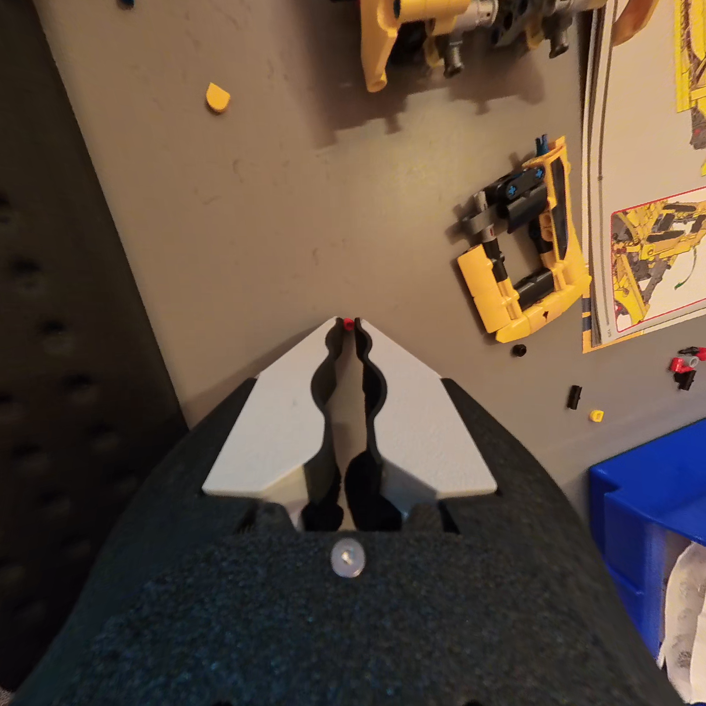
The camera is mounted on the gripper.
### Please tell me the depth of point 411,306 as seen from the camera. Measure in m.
0.163 m

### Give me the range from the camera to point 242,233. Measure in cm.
13.6 cm

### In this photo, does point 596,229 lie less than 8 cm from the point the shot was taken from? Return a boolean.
false

